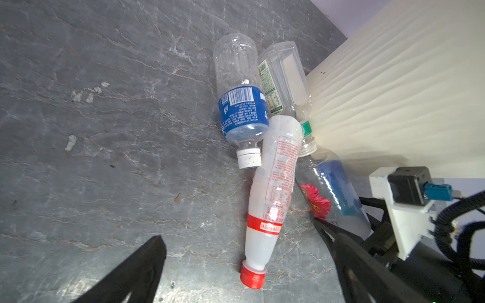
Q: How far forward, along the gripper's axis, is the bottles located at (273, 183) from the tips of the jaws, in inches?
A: 4.3
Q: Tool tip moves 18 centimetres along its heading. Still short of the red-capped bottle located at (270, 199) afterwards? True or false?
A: False
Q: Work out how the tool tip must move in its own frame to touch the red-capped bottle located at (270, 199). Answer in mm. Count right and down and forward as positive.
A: (+32, +58, +100)
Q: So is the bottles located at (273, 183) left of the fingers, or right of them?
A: right
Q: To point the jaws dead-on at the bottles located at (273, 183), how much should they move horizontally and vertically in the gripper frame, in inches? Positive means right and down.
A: (+1.4, +1.7)
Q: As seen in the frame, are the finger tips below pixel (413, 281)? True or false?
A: False
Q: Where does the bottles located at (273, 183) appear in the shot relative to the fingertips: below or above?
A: Above
